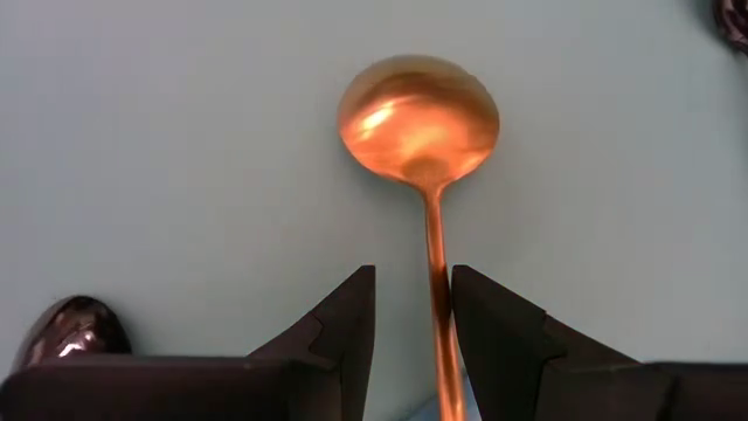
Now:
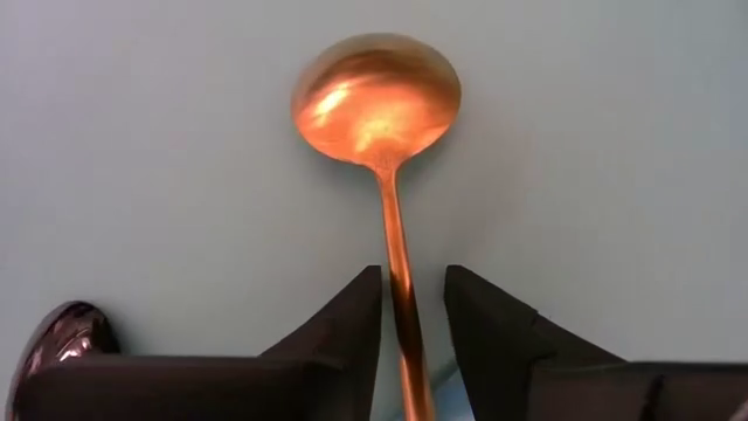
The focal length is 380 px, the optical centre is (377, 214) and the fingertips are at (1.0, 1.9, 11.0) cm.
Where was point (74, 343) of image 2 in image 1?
[76, 336]
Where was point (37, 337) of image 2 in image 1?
[39, 329]
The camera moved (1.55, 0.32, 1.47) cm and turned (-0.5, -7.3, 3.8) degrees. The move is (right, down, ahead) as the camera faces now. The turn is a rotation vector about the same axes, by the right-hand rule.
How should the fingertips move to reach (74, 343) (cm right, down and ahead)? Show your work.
Same point in image 1: (76, 336)
Lens distortion: small
With the camera's turn undone = (76, 336) rotated by (0.5, 7.3, -3.8) degrees = (156, 339)
Disparity in x = 156 - 74 = 82 px
Pixels from centre = 156 - 377 = -221 px
Depth = (focal length * move right - pixels from centre * move ahead) / disparity = (380 * 1.55 - (-221) * 1.47) / 82 = (589 - (-324.87)) / 82 = 913.87 / 82 = 11.1 cm
Right of the camera: about -9.0 cm
Down from the camera: about 3.8 cm
From the fingertips = (right, down, depth) - fingertips = (-9.0, 3.8, 11.1) - (1.0, 1.9, 11.0) = (-10.0, 1.9, 0.1) cm
Between the fingers? no
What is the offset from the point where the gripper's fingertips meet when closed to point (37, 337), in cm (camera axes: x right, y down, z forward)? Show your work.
Same point in image 1: (39, 329)
Lens distortion: small
With the camera's turn undone = (39, 329) rotated by (0.5, 7.3, -3.8) degrees = (125, 333)
Disparity in x = 125 - 37 = 88 px
Pixels from centre = 125 - 377 = -252 px
Depth = (focal length * move right - pixels from centre * move ahead) / disparity = (380 * 1.55 - (-252) * 1.47) / 88 = (589 - (-370.44)) / 88 = 959.44 / 88 = 10.9 cm
Right of the camera: about -9.9 cm
Down from the camera: about 3.6 cm
From the fingertips = (right, down, depth) - fingertips = (-9.9, 3.6, 10.9) - (1.0, 1.9, 11.0) = (-10.9, 1.7, -0.1) cm
Between the fingers? no
